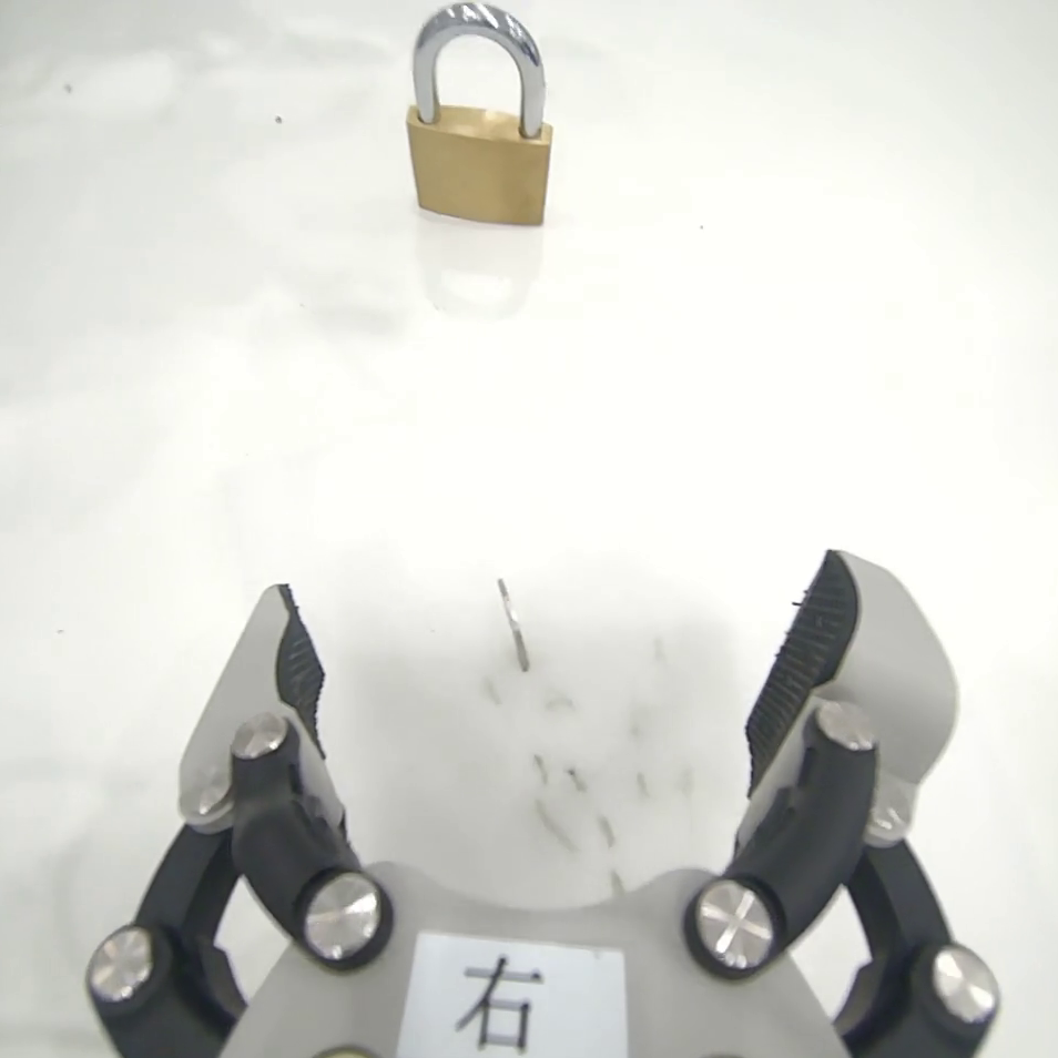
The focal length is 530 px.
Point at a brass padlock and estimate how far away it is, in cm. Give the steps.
Position in the image: (480, 164)
Opposite edges: (410, 106), (543, 118)
Span in pixels = sqrt((543 - 410)^2 + (118 - 106)^2) = 134 px
Physical span ≈ 4.0 cm
Distance = focal length * physical span / span in pixels = 530 * 4.0 / 134 = 15.8 cm
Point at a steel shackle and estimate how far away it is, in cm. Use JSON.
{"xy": [455, 22], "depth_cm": 12.7}
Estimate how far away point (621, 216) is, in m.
0.187
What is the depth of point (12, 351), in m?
0.164
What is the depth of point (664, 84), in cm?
20.4
